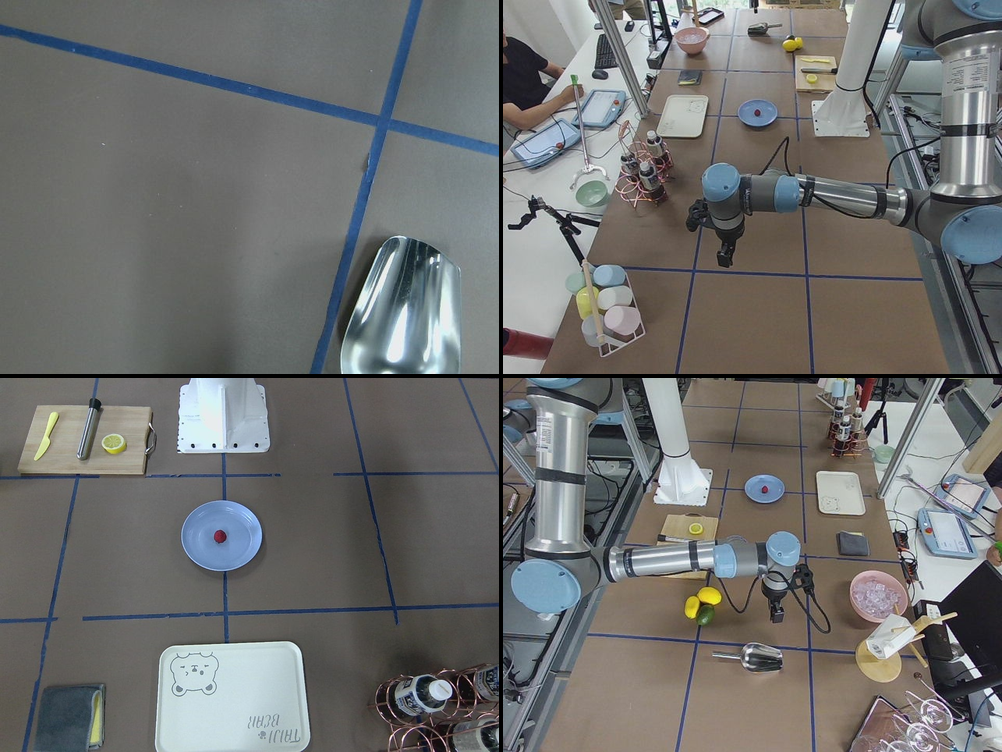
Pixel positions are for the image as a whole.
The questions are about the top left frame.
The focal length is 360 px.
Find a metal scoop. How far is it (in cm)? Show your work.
Pixel: (401, 312)
Edge pixels: (355, 305), (460, 305)
Apparent span = 460 - 355 = 105 px
Physical span ≈ 9.1 cm
Depth = focal length × physical span / apparent span = 360 × 9.1 / 105 = 31.2 cm
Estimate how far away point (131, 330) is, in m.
0.339
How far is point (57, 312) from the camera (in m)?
0.341
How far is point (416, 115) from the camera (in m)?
0.320
